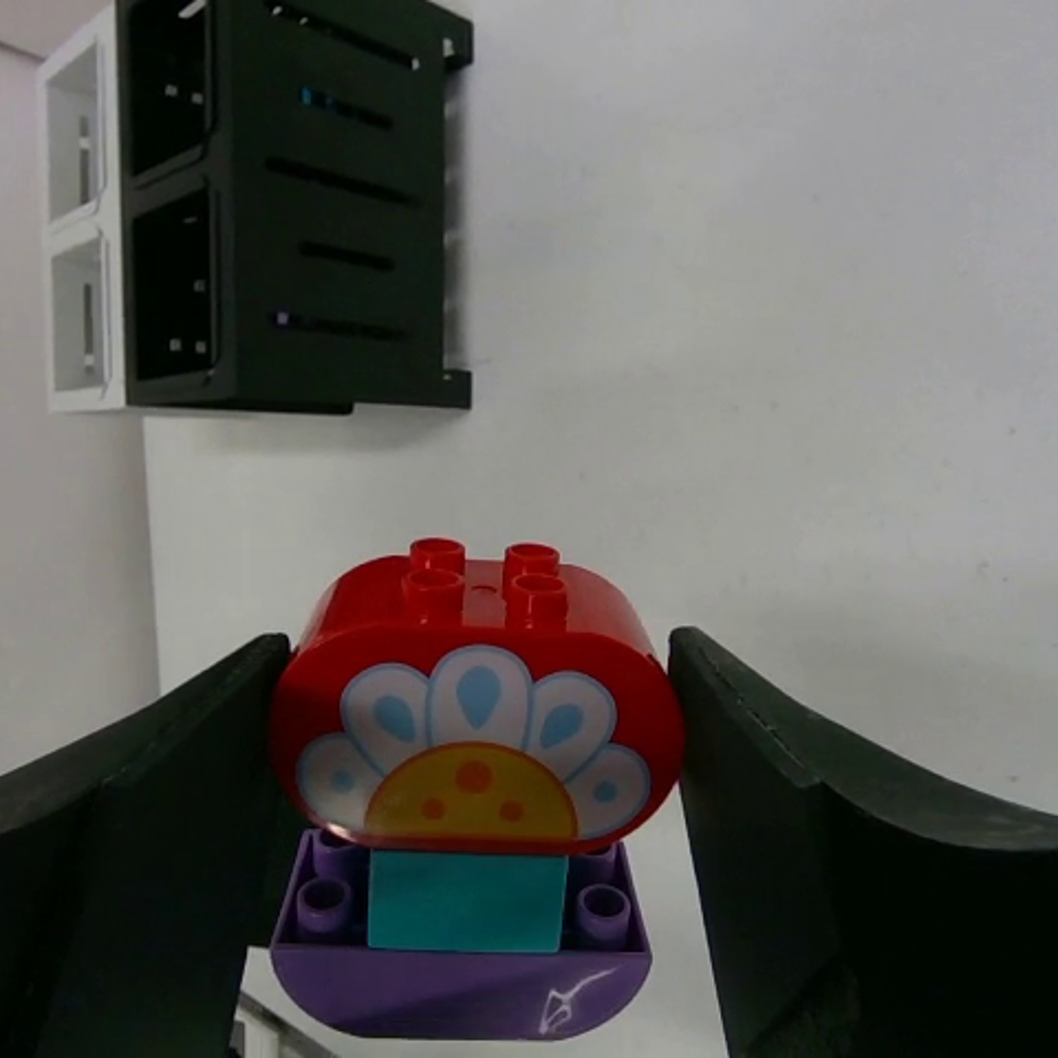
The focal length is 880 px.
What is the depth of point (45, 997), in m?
0.068
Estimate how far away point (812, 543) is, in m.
0.319
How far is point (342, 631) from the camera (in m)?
0.125
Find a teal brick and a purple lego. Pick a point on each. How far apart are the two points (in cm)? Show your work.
Teal brick: at (433, 902), depth: about 13.9 cm
Purple lego: at (360, 990), depth: about 14.3 cm
Difference across the image: about 2.1 cm
Depth difference = 14.3 - 13.9 = 0.4 cm
Total distance = sqrt(difference across the image^2 + depth difference^2) = sqrt(2.1^2 + 0.4^2) = 2.1 cm
